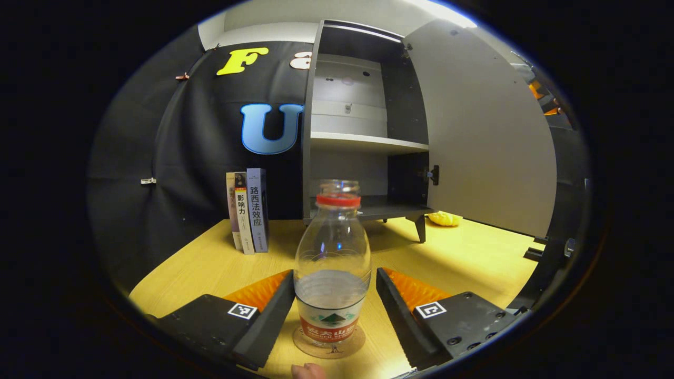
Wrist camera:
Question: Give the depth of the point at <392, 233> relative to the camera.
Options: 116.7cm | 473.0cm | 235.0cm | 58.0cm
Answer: 58.0cm

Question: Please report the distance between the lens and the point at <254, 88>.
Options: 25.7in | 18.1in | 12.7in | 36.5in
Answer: 25.7in

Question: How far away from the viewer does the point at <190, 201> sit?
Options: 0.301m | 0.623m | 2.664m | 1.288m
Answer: 0.623m

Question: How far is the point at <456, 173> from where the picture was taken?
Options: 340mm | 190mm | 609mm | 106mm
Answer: 340mm

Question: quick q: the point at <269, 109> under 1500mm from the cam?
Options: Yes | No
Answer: Yes

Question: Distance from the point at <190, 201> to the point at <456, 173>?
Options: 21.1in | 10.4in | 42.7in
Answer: 42.7in

